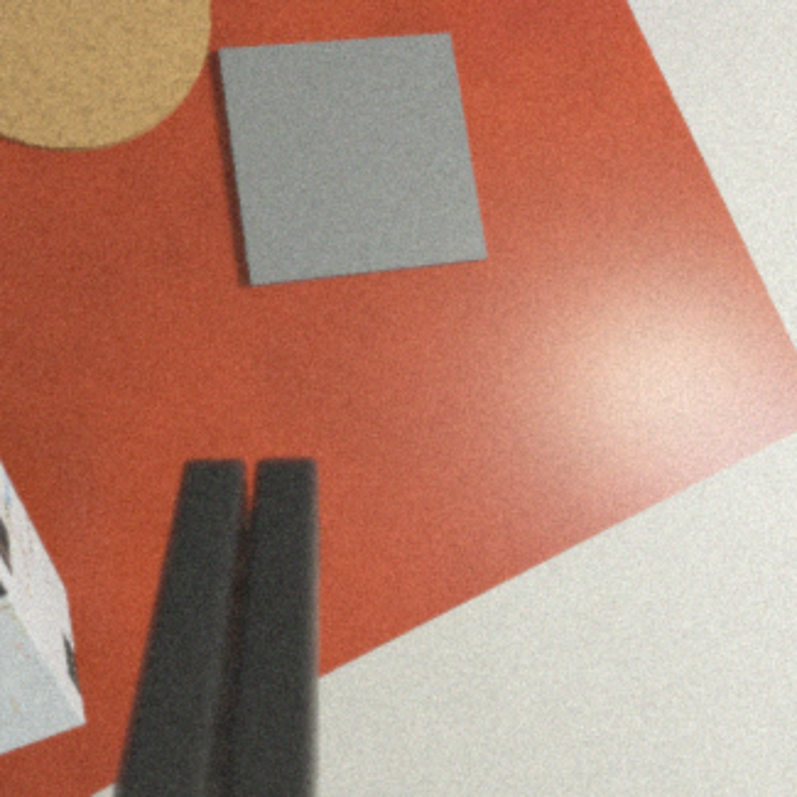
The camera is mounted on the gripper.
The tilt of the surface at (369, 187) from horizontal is 0 degrees.
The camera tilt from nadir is 14 degrees.
